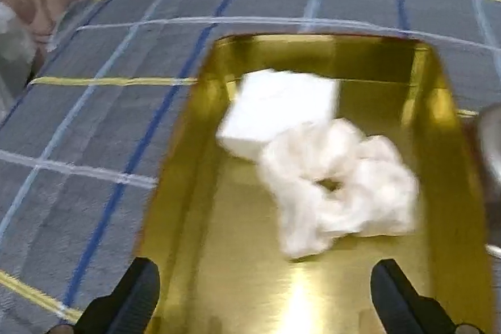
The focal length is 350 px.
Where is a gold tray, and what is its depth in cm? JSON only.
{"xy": [242, 313], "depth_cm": 18.2}
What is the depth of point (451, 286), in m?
0.168
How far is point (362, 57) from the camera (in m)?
0.259
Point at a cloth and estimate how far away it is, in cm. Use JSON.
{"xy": [375, 195], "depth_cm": 17.8}
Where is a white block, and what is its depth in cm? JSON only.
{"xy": [271, 103], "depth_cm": 23.8}
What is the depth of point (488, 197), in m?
0.181
